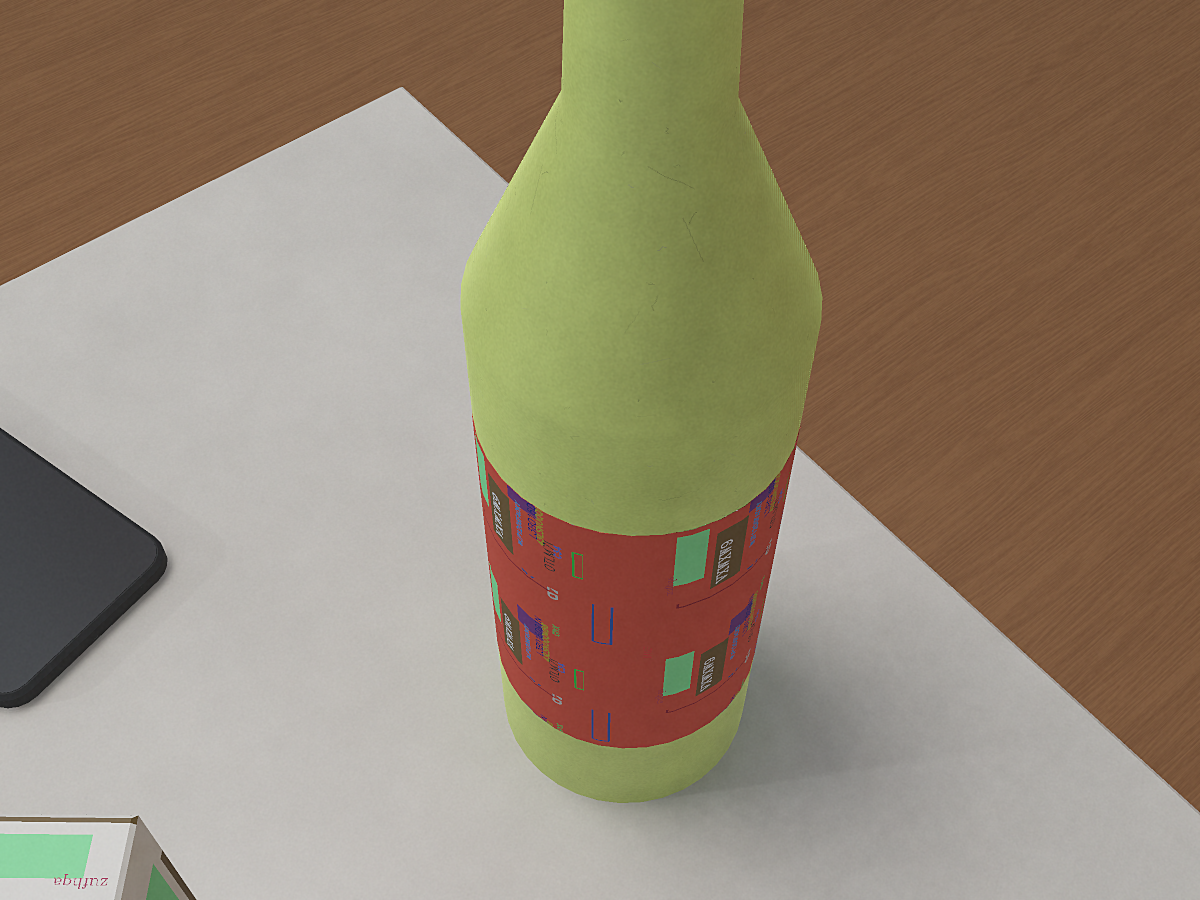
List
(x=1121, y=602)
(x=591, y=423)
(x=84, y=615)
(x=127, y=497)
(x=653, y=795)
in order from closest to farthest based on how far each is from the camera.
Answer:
(x=591, y=423) < (x=653, y=795) < (x=84, y=615) < (x=127, y=497) < (x=1121, y=602)

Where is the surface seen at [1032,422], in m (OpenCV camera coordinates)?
(0.464, -0.030, 1.514)

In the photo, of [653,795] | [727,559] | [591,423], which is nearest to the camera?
[591,423]

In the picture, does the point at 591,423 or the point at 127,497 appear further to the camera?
the point at 127,497

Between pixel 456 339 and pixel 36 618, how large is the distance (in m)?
0.177

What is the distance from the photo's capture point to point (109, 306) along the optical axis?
54.0cm

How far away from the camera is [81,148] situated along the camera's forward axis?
5.763 ft

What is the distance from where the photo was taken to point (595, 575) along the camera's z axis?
0.319m

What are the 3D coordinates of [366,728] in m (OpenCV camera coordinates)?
(-0.073, 0.087, 0.439)

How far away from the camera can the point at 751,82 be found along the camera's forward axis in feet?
6.028

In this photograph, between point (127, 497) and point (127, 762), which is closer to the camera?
point (127, 762)

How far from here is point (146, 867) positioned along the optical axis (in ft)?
0.774

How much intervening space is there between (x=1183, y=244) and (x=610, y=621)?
1.530m

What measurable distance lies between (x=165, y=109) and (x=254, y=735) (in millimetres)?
1527

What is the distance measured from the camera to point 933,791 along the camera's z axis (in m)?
0.428

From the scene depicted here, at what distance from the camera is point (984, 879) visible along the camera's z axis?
41.2cm

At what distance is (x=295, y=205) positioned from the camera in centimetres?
57.3

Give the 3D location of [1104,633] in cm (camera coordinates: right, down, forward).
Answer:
(48.8, 17.8, 136.5)

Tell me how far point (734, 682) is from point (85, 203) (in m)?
1.509

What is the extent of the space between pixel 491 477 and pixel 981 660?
8.23 inches

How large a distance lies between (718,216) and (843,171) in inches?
60.67

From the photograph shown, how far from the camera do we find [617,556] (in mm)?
311
